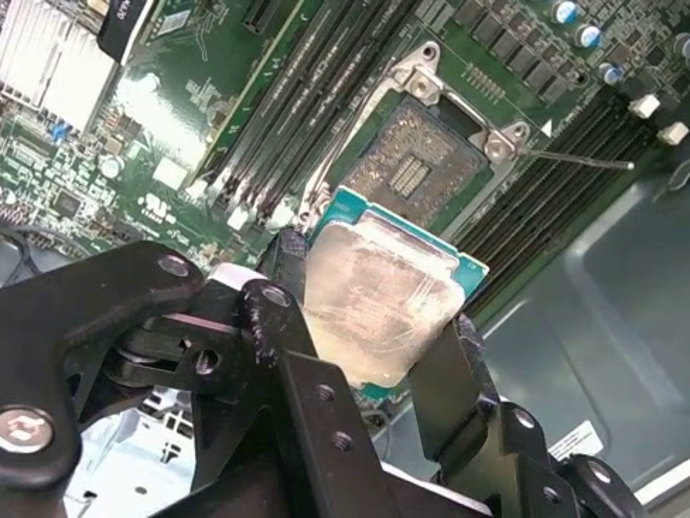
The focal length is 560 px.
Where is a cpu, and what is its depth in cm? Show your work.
Location: (372, 303)
Endpoints: (306, 260), (435, 335)
Apparent size = √((435 − 306)² + (335 − 260)²) = 149 px
True size ≈ 4.0 cm
Depth = focal length × true size ÷ apparent size = 560 × 4.0 ÷ 149 = 15.0 cm
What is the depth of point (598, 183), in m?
0.271
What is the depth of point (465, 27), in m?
0.235
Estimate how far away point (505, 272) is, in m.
0.298
